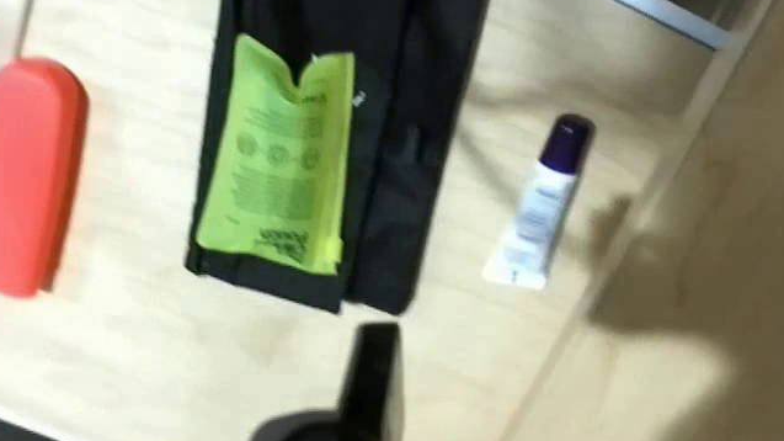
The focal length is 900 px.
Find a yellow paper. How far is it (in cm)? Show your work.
Pixel: (276, 184)
Endpoints: (221, 141), (345, 166)
Size in the image = √((345 − 221)² + (166 − 141)²) = 126 px
True size ≈ 5.1 cm
Distance = focal length × true size / size in the image = 900 × 5.1 / 126 = 36.4 cm
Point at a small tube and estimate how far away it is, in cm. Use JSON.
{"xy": [522, 258], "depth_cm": 39.9}
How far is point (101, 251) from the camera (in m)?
0.438
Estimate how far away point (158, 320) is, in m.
0.455
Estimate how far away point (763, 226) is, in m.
0.316
